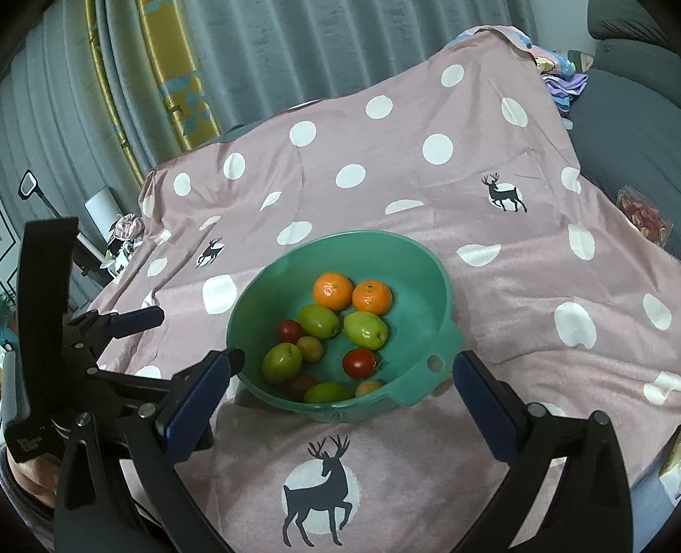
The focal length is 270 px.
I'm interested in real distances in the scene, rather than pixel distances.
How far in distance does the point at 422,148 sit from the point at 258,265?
0.412m

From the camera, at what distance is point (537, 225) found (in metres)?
0.347

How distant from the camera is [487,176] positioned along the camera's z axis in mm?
441

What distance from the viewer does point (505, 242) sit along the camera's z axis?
33.1cm

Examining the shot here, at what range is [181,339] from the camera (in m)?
0.358

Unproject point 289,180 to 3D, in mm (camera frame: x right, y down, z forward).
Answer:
(-125, -236, 618)

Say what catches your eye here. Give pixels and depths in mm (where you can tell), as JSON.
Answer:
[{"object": "green bowl", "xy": [239, 313], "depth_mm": 256}, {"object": "pink cloth", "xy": [539, 271], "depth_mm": 282}, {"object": "small snack packet", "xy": [644, 219]}]

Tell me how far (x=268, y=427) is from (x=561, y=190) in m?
0.587

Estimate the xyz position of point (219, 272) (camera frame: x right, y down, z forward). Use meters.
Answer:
(-0.222, -0.008, 0.457)

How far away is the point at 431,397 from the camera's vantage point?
0.207 meters

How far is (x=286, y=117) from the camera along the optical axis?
59.8 centimetres

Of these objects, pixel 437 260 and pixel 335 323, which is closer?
pixel 437 260

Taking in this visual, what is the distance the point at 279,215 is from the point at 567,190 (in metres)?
0.601

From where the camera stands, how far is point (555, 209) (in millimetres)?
355

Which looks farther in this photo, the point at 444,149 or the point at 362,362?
the point at 444,149

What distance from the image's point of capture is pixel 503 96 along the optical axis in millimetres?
371

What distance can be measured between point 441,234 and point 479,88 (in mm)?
359

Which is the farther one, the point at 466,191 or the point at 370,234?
the point at 466,191
